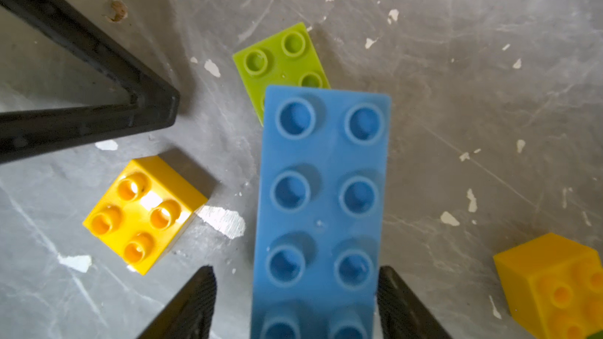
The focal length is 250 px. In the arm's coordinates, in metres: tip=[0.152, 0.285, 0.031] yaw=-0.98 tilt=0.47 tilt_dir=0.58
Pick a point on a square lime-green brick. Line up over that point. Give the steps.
Square lime-green brick: pixel (280, 61)
Spot straight below the gripper: (293, 278)
Gap right in the image: about -0.006 m
Gap up in the image: about 0.079 m
Image right, in the arm's axes = (cos(yaw), sin(yaw)) = (cos(-0.98), sin(-0.98)) = (0.557, -0.830)
Image up, in the arm's axes = (-sin(yaw), cos(yaw)) = (0.830, 0.557)
Move = gap right * image right + gap up * image up = -0.006 * (0.557, -0.830) + 0.079 * (0.830, 0.557) = (0.062, 0.049) m
New position = tip + move = (0.152, 0.285) + (0.062, 0.049) = (0.214, 0.334) m
Distance to move = sqrt(0.062^2 + 0.049^2) = 0.079 m
Lined up to begin with (within 0.02 m)? 0.079 >= 0.02, so no
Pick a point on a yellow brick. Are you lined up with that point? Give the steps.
Yellow brick: pixel (144, 211)
Spot straight below the gripper: (293, 278)
Gap right in the image: about -0.061 m
Gap up in the image: about 0.023 m
Image right, in the arm's axes = (cos(yaw), sin(yaw)) = (cos(-0.98), sin(-0.98)) = (0.557, -0.830)
Image up, in the arm's axes = (-sin(yaw), cos(yaw)) = (0.830, 0.557)
Move = gap right * image right + gap up * image up = -0.061 * (0.557, -0.830) + 0.023 * (0.830, 0.557) = (-0.015, 0.063) m
New position = tip + move = (0.152, 0.285) + (-0.015, 0.063) = (0.137, 0.348) m
Distance to move = sqrt((-0.015)^2 + 0.063^2) = 0.065 m
Lined up (within 0.02 m)? 0.065 >= 0.02, so no
